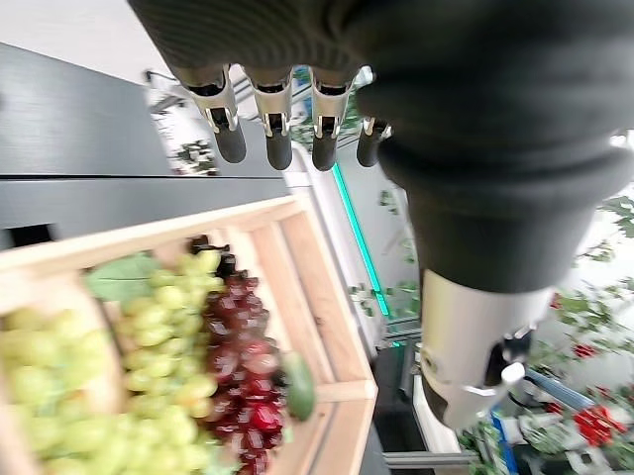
Question: How far from the camera would you say point (619, 126) is? Answer in a sentence.
Answer: Measured from the camera, point (619, 126) is 2.0 in away.

Question: How far from the camera would you say point (198, 20) is? Answer in a sentence.
Answer: Measured from the camera, point (198, 20) is 2.6 in away.

Question: How far from the camera would you say point (506, 284) is? Answer in a sentence.
Answer: Measured from the camera, point (506, 284) is 2.9 in away.

Question: How far from the camera would you say point (494, 87) is? Answer in a sentence.
Answer: Measured from the camera, point (494, 87) is 1.8 in away.

Question: How far from the camera would you say point (31, 341) is? Answer in a sentence.
Answer: Measured from the camera, point (31, 341) is 6.9 in away.

Question: How far from the camera would you say point (546, 274) is? Answer in a sentence.
Answer: Measured from the camera, point (546, 274) is 2.8 in away.

